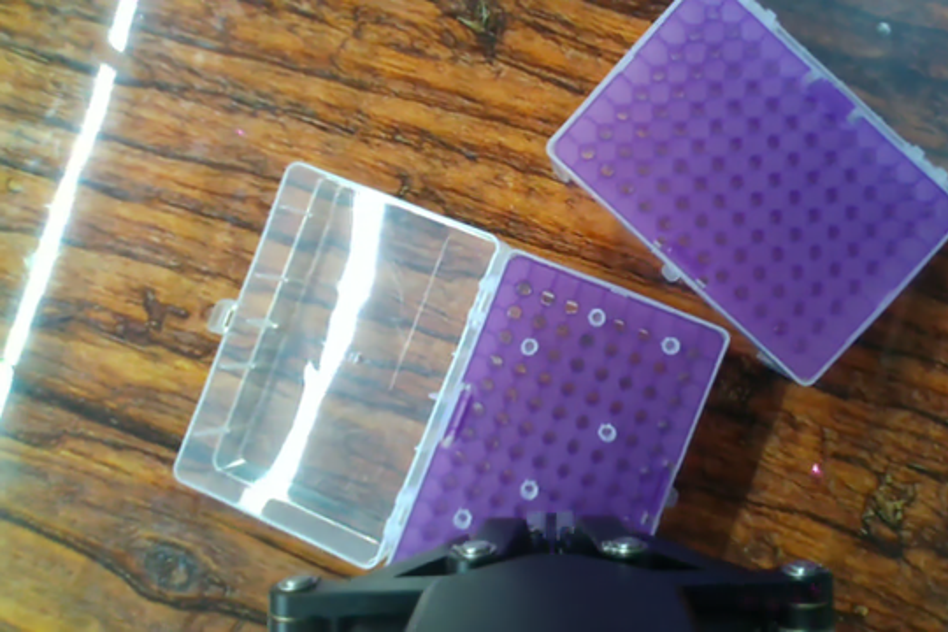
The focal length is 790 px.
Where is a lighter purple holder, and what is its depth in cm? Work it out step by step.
Position in the image: (794, 211)
Opposite edges: (625, 59), (889, 301)
Size in the image = √((889 - 625)² + (301 - 59)²) = 358 px
Physical size ≈ 12.1 cm
Distance = focal length × physical size / size in the image = 790 × 12.1 / 358 = 26.7 cm
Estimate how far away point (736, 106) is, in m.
0.269
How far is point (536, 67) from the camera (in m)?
0.312
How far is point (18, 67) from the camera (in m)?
0.310
